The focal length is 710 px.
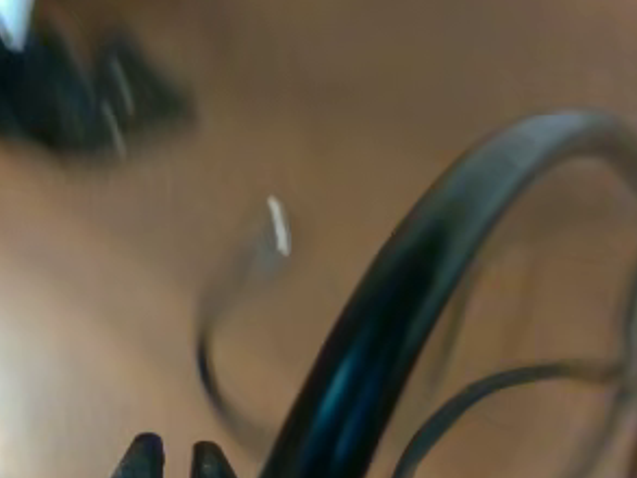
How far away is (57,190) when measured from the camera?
1.580 feet

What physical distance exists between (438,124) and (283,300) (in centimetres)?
13.9

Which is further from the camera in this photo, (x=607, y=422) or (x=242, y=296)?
(x=242, y=296)

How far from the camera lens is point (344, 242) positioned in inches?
17.17

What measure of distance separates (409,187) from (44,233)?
9.88 inches

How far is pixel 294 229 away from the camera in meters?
0.444

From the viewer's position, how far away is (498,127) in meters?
0.432

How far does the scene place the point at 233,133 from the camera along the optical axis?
0.463 meters

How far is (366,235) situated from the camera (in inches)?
17.08

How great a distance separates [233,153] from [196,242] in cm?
6.3

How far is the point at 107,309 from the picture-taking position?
45.7 cm

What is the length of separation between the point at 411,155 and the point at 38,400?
0.957 ft

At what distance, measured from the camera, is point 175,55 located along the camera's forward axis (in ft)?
1.584

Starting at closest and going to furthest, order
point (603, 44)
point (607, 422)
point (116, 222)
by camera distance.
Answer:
point (607, 422), point (603, 44), point (116, 222)

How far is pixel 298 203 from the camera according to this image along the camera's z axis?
446mm

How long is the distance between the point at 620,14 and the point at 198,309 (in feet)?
0.976

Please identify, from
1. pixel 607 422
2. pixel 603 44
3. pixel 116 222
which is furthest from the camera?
pixel 116 222

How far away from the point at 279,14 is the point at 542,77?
0.548 ft

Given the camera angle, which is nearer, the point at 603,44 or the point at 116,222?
the point at 603,44

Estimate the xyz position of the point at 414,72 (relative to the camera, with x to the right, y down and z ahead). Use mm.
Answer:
(56, -102, 447)

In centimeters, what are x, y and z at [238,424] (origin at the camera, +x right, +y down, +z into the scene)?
(-5.0, 11.2, 42.8)

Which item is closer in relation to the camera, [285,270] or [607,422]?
[607,422]

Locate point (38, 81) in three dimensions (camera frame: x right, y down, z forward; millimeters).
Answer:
(-128, -73, 306)
